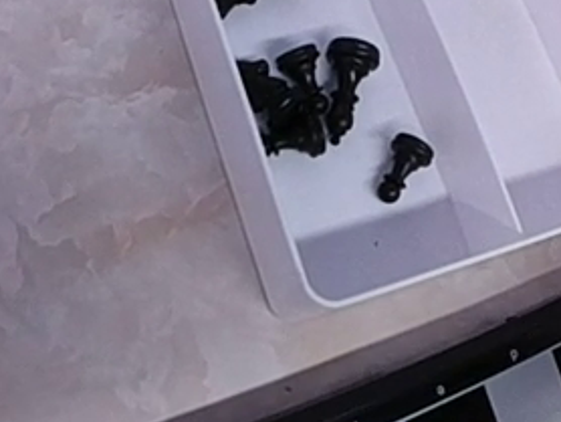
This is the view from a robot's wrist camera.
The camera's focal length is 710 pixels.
**Question:** Work out how far the spot at <279, 390> is from the camera's viewpoint. I need it in inches. Number only.
**Answer:** 8.7

**Question:** How far is the spot at <430, 394> to the spot at <453, 364>? I need it in inches. Number only.
**Answer:** 0.5

**Question:** How far does the spot at <212, 132> lie from the point of view of this shot? I need it in inches. Number only.
**Answer:** 9.4

**Question:** Estimate how far from the lens the spot at <453, 364> is. I need it in inches. Number only.
**Answer:** 8.8

**Question:** Estimate depth: the spot at <487, 71>. I need it in inches. Number only.
**Answer:** 11.1

**Question:** Tell me the distance from the viewpoint to the spot at <23, 41>. I need it in inches. Number only.
**Answer:** 9.0

**Question:** Which is closer: the spot at <253, 51>, the spot at <430, 394>?
**Answer:** spot at <430, 394>

**Question:** Estimate how far the spot at <23, 41> lies from the spot at <487, 71> in the physical scene. I need it in inches. Number only.
**Answer:** 7.1

